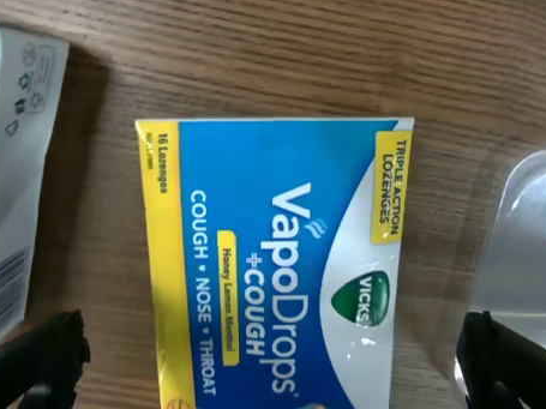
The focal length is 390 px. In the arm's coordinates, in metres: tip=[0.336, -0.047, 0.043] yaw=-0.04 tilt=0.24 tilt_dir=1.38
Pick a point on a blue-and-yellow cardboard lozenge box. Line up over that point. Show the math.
Blue-and-yellow cardboard lozenge box: at (275, 192)
Going straight down, the gripper lands at: (268, 284)
Error right in the image: about 0.001 m
Error up in the image: about 0.029 m
Image right, in the arm's axes = (cos(yaw), sin(yaw)) = (cos(-0.04), sin(-0.04)) = (0.999, -0.040)
Image up, in the arm's axes = (-sin(yaw), cos(yaw)) = (0.040, 0.999)
Move = error right * image right + error up * image up = 0.001 * (0.999, -0.040) + 0.029 * (0.040, 0.999) = (0.002, 0.029) m
New position = tip + move = (0.336, -0.047) + (0.002, 0.029) = (0.338, -0.018) m
Length of the move = sqrt(0.002^2 + 0.029^2) = 0.029 m
Lined up already (within 0.02 m)? 0.029 >= 0.02, so no
